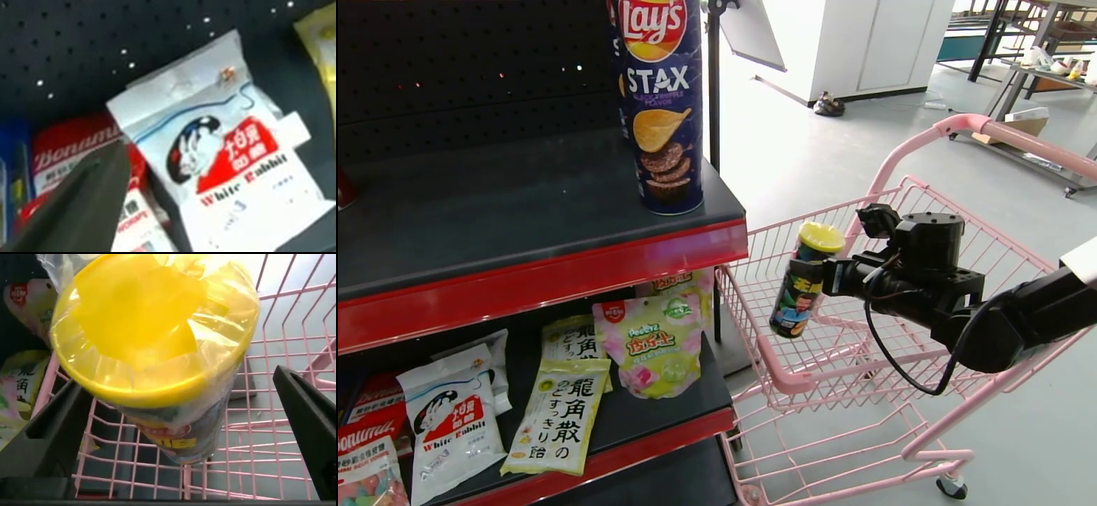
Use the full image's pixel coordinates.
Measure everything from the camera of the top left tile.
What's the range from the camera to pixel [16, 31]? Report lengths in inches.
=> Looks like 22.2 in.
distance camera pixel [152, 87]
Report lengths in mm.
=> That's 533 mm.
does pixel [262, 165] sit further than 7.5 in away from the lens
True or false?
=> True.
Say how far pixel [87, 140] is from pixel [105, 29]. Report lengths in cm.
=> About 11.6 cm apart.
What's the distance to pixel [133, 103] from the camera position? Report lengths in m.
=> Looks like 0.531 m.
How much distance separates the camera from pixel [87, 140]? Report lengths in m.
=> Roughly 0.589 m from the viewpoint.
